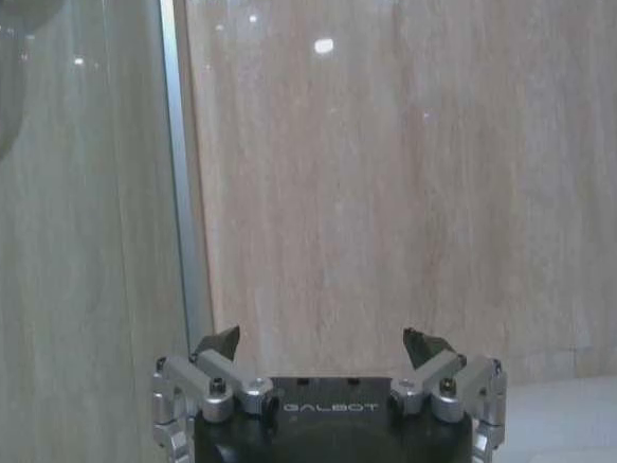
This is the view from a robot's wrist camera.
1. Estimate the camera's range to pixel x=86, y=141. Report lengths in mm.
579 millimetres.
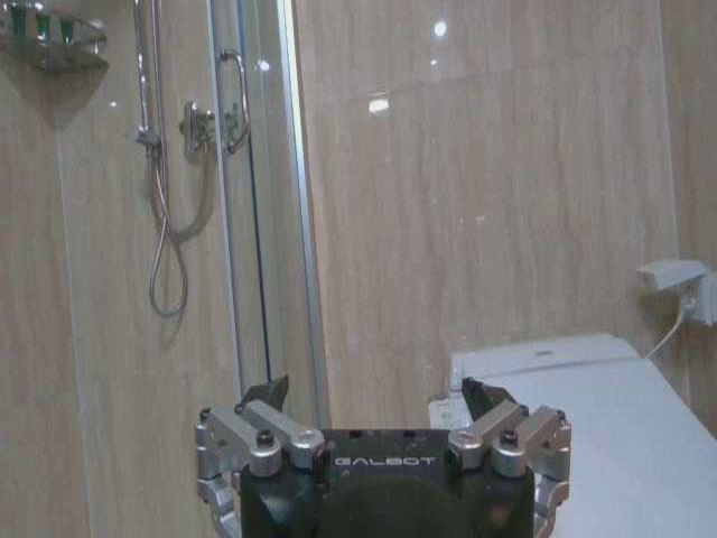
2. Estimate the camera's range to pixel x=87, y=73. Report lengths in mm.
1110 millimetres.
